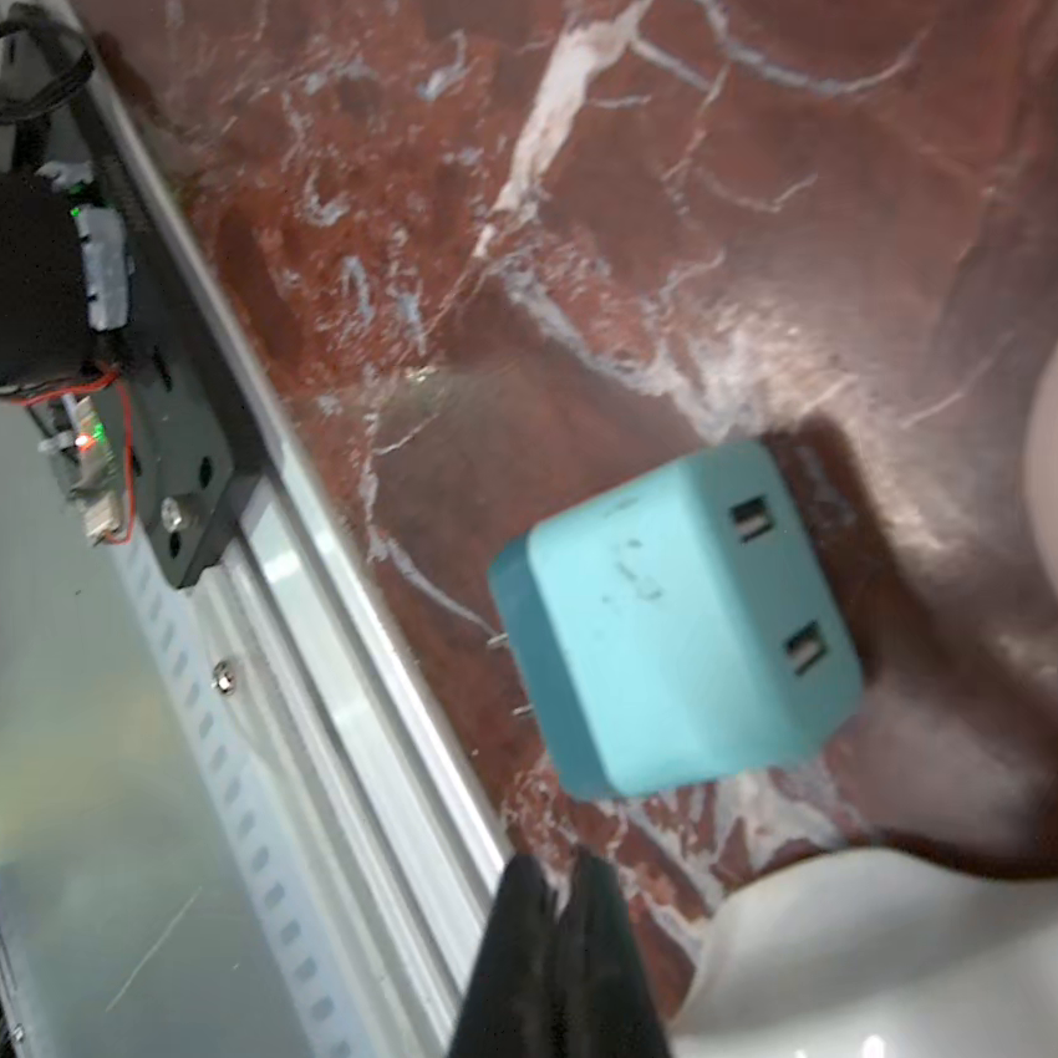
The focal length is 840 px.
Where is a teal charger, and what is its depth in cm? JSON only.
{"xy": [682, 646], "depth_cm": 11.5}
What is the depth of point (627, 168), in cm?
14.3
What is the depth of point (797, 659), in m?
0.118
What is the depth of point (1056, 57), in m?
0.100
